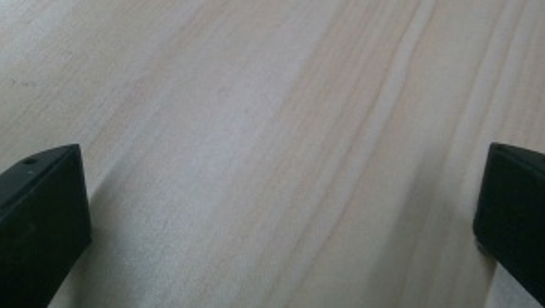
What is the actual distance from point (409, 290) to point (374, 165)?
31 millimetres

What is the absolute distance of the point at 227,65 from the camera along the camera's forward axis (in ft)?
0.377

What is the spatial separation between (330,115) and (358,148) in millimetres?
12

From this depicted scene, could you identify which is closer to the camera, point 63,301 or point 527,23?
point 63,301

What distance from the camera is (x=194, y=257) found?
0.318 ft

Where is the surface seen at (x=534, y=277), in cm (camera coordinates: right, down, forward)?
(4.8, 2.3, 7.9)

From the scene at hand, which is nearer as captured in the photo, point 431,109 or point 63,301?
point 63,301

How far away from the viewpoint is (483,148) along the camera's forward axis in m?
0.114

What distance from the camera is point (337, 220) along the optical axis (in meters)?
0.103

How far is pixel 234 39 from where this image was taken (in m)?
0.118

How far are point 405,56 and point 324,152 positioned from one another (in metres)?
0.040

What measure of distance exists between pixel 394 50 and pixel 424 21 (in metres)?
0.016

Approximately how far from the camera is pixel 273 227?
10.1cm

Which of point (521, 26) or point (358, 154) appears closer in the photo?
point (358, 154)

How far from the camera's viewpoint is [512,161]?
8.1 cm

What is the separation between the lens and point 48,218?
2.74 inches

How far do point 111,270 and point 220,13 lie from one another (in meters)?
0.080

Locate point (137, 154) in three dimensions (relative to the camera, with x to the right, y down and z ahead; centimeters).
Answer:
(-3.7, 0.0, 10.5)

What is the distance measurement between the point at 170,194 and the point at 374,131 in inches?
2.26

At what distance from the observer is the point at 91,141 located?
0.106m

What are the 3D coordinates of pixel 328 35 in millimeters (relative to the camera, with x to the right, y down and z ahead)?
(17, -36, 121)
